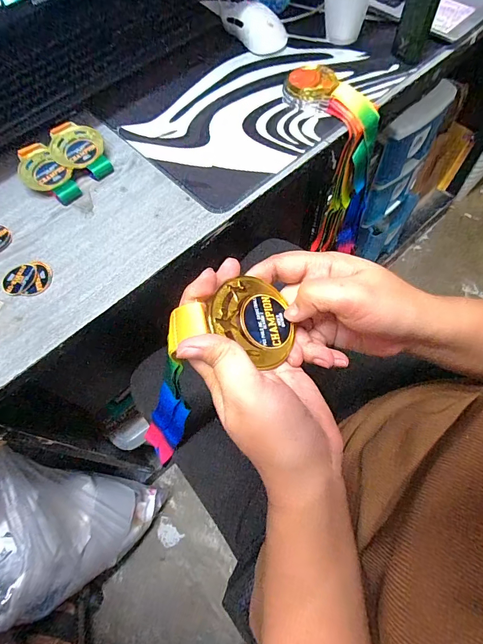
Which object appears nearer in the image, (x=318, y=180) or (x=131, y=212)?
(x=131, y=212)

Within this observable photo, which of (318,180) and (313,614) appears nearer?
(313,614)

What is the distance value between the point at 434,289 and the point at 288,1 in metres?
0.89

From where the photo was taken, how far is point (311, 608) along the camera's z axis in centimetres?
19.6

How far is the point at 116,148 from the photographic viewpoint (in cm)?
48.2

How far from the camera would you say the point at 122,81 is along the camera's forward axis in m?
0.53

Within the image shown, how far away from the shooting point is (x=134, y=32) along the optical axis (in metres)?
0.53

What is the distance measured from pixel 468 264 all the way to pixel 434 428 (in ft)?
3.45

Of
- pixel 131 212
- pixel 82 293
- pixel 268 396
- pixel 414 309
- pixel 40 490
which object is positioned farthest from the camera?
pixel 40 490

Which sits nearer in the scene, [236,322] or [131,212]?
[236,322]

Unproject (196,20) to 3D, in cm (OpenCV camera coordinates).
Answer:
(-6.7, -45.3, 55.1)

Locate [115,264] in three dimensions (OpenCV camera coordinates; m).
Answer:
(-0.137, -0.062, 0.393)

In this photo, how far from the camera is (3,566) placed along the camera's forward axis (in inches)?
21.78

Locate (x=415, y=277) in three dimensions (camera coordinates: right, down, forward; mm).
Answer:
(554, -142, 1142)

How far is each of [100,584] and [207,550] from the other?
0.25 meters

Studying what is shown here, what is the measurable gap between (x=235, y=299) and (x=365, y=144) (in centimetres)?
36.6

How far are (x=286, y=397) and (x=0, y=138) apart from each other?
1.749ft

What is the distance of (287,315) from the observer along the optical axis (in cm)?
25.0

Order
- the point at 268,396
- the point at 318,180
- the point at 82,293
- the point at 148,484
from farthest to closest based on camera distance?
the point at 148,484, the point at 318,180, the point at 82,293, the point at 268,396

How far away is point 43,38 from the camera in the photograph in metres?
0.49

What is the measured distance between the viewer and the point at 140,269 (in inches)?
15.21

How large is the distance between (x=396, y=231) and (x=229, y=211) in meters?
0.73

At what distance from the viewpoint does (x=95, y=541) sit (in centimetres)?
63.3
